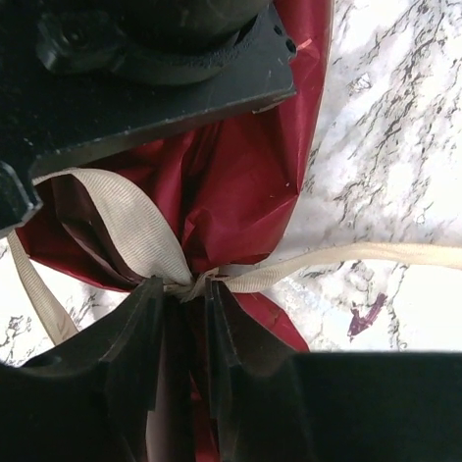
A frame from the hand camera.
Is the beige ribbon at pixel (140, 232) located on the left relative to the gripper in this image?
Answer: Yes
